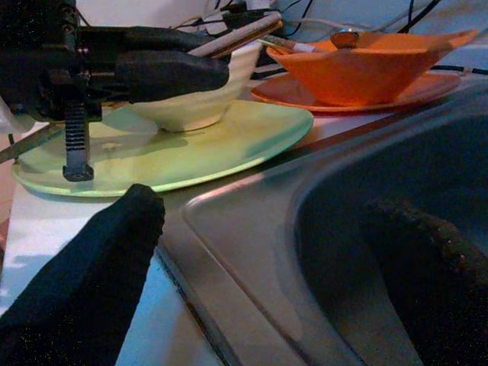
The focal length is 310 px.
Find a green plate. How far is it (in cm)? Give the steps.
Position in the image: (133, 152)
Opposite edges: (17, 162), (306, 134)
Apparent size = sqrt((306 - 17)^2 + (162 - 134)^2) = 290 px
True size ≈ 21.1 cm
Depth = focal length * true size / apparent size = 310 * 21.1 / 290 = 22.6 cm
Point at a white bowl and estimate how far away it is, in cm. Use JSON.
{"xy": [194, 110], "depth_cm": 25.6}
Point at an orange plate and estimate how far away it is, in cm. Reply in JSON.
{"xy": [284, 91], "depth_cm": 35.9}
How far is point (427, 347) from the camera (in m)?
0.07
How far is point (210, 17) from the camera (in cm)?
65.2
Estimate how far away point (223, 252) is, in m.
0.14
